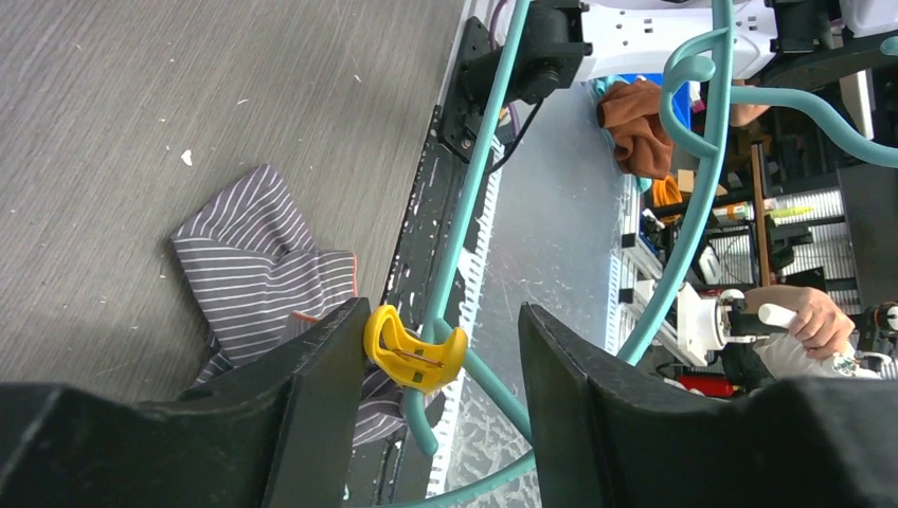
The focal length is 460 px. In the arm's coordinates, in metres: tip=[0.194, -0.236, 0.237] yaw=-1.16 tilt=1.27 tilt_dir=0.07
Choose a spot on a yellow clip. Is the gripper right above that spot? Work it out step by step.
Yellow clip: at (421, 365)
Spot straight below the gripper: (192, 342)
Gap right in the picture ≈ -0.006 m (measured parallel to the ground, though from here the point appears right of the landing spot)
Gap up in the picture ≈ -0.017 m
Picture right, in the arm's axes = (cos(yaw), sin(yaw)) = (cos(-1.16), sin(-1.16)) = (0.399, -0.917)
Picture up, in the arm's axes = (-sin(yaw), cos(yaw)) = (0.917, 0.399)
Move = gap right × picture right + gap up × picture up = -0.006 × (0.399, -0.917) + (-0.017) × (0.917, 0.399) = (-0.018, -0.001) m
Goal = tip + move = (0.194, -0.236) + (-0.018, -0.001) = (0.176, -0.237) m
Length of the move = √((-0.018)² + (-0.001)²) = 0.018 m
Lined up (within 0.02 m)? 0.018 < 0.02, so yes
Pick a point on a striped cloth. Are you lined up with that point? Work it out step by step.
Striped cloth: at (263, 277)
Spot straight below the gripper: (192, 342)
Gap right in the picture ≈ 0.033 m
Gap up in the picture ≈ 0.047 m
Picture right, in the arm's axes = (cos(yaw), sin(yaw)) = (cos(-1.16), sin(-1.16)) = (0.399, -0.917)
Picture up, in the arm's axes = (-sin(yaw), cos(yaw)) = (0.917, 0.399)
Move = gap right × picture right + gap up × picture up = 0.033 × (0.399, -0.917) + 0.047 × (0.917, 0.399) = (0.056, -0.012) m
Goal = tip + move = (0.194, -0.236) + (0.056, -0.012) = (0.250, -0.248) m
Length of the move = √(0.056² + (-0.012)²) = 0.057 m
Lined up (within 0.02 m)? 0.057 ≥ 0.02, so no
